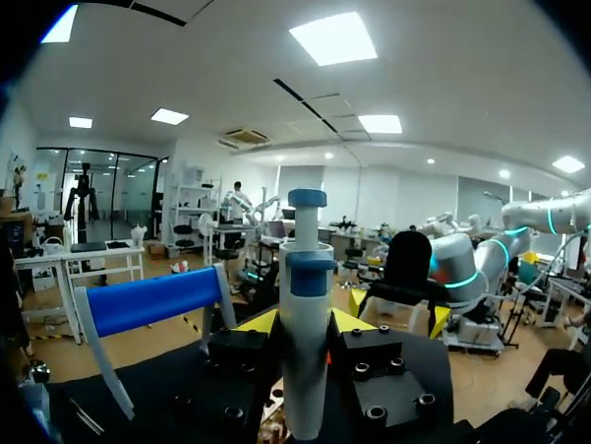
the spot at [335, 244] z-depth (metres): 4.2
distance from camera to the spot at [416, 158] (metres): 3.7
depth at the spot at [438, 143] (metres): 2.9
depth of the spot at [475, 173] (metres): 3.3
